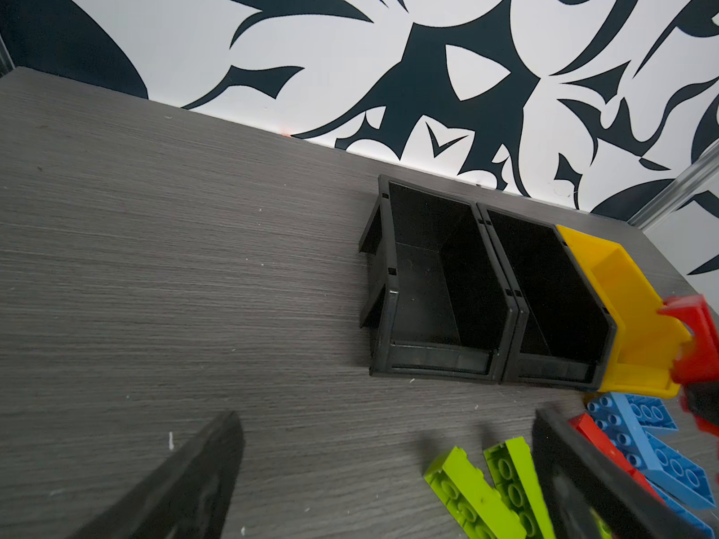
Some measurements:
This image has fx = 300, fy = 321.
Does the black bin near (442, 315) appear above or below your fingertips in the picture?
above
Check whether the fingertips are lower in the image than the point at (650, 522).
no
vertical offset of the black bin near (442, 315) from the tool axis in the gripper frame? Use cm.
down by 12
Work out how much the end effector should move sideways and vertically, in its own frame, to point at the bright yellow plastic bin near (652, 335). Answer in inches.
right by 13, down by 6
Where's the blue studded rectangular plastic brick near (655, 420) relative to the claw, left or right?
right
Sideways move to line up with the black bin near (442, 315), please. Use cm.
right by 7
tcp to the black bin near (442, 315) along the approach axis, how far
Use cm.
21
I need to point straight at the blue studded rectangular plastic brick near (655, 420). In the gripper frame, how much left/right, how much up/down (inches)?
right by 11, down by 8
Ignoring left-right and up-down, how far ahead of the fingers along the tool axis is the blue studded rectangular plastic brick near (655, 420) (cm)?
14
